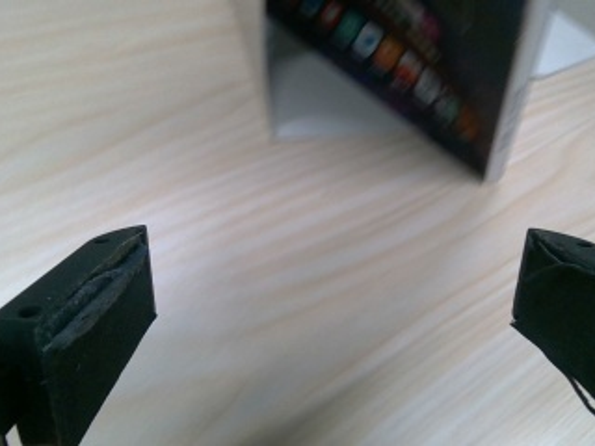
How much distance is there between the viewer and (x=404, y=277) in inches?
6.34

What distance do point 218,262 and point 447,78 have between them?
127 millimetres

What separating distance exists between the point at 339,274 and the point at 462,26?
0.11 metres

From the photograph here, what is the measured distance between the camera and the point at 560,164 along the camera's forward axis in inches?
8.38

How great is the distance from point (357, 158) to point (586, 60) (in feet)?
0.68

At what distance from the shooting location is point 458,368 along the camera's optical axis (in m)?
0.14

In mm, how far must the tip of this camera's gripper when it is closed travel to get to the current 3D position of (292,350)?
45

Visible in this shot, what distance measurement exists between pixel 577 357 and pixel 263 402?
88mm

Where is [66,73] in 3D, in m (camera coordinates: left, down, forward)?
(0.114, -0.074, 0.198)

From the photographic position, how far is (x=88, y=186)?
16.3 cm

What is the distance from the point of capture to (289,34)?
0.24 m

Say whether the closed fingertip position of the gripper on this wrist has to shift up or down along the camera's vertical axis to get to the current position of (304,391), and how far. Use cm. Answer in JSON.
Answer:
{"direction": "down", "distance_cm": 4.8}

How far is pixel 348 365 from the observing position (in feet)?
0.45

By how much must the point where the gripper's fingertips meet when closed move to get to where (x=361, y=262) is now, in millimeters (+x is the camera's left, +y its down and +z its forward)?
(-16, 8, 49)

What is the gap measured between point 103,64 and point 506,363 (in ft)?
0.75

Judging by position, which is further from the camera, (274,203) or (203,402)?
(274,203)

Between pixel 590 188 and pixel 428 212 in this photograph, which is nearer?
pixel 428 212

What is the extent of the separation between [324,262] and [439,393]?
61mm

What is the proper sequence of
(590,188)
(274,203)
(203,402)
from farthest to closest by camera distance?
(590,188) → (274,203) → (203,402)

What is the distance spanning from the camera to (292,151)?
0.623 ft

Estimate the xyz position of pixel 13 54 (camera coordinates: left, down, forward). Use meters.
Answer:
(0.142, -0.085, 0.201)

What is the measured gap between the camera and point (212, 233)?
0.16 meters

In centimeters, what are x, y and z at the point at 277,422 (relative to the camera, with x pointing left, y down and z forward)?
(0.6, 6.3, 12.6)

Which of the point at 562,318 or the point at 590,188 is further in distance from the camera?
the point at 590,188

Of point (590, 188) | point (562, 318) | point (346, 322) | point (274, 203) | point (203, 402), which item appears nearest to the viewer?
point (562, 318)

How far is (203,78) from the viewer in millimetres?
210

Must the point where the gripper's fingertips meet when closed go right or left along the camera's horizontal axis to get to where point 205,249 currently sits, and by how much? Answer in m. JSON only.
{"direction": "left", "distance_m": 0.045}
